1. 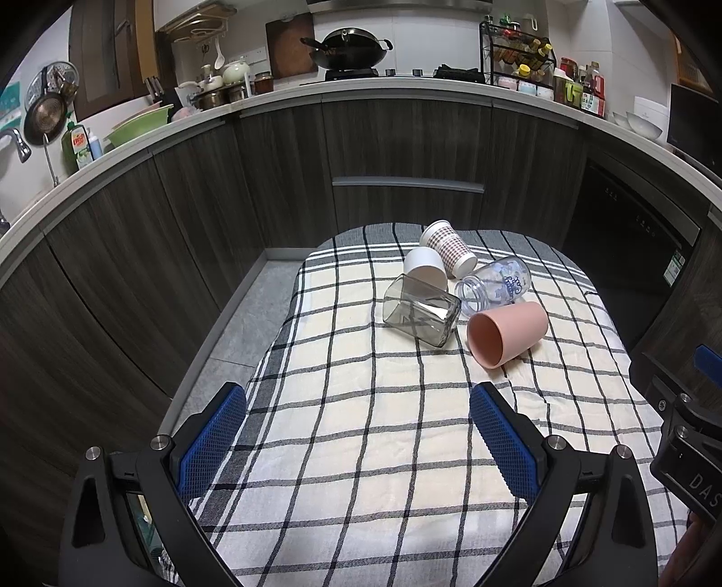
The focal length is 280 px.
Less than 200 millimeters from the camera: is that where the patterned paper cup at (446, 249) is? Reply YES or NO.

NO

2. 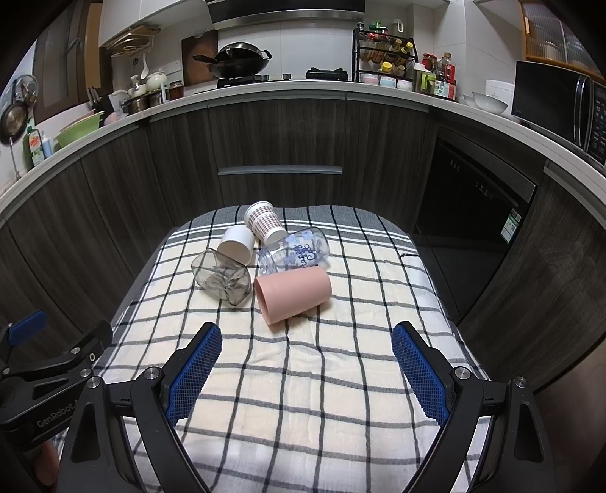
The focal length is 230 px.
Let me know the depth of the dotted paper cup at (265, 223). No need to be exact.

It's about 470 millimeters away.

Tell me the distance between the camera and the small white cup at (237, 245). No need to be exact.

About 417 millimeters from the camera.

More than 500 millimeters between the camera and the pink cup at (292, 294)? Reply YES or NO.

NO

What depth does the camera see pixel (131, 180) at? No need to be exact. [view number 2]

About 851 millimeters from the camera.

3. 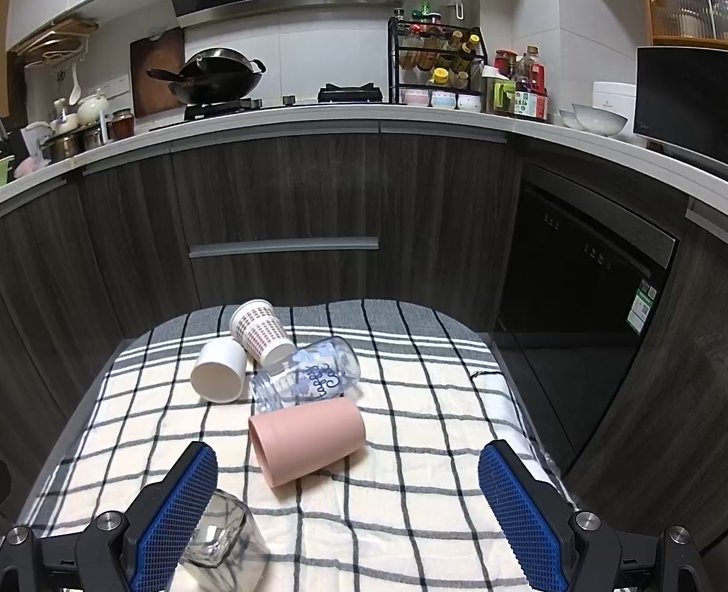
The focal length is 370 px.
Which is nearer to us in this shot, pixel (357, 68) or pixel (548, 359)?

Pixel (548, 359) is closer to the camera.

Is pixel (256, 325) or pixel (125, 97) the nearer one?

It's pixel (256, 325).

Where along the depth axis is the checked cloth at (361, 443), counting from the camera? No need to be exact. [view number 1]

282 millimeters or so.

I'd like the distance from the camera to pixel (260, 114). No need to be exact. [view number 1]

It's 842 millimeters away.

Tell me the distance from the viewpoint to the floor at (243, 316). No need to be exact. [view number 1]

The depth is 1122 millimeters.

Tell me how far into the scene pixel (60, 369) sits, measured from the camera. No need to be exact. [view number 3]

829 millimeters or so.

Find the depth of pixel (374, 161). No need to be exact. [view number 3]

Pixel (374, 161) sits about 972 millimeters away.

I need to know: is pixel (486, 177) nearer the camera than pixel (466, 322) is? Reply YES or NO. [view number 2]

YES

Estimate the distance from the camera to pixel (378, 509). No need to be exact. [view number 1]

Depth: 224 millimeters.

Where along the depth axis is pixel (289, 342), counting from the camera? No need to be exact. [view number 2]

Looks like 332 millimeters.

